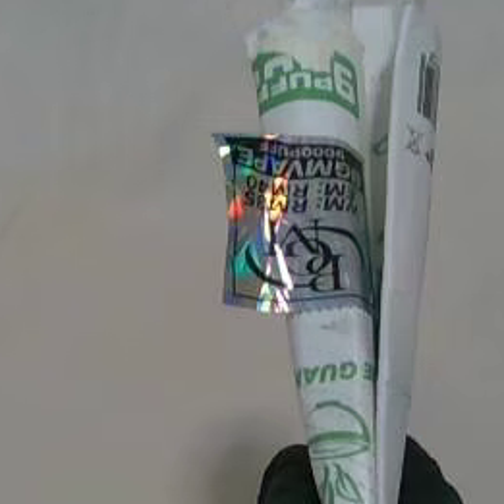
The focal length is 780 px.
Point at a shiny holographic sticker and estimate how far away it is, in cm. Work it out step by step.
Location: (298, 232)
Endpoints: (289, 137), (299, 308)
Apparent size = sqrt((299 - 289)^2 + (308 - 137)^2) = 171 px
True size ≈ 1.9 cm
Distance from the camera = focal length * true size / apparent size = 780 * 1.9 / 171 = 8.7 cm
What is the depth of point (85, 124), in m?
0.331
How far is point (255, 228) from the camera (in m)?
0.083
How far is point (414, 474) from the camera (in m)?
0.079
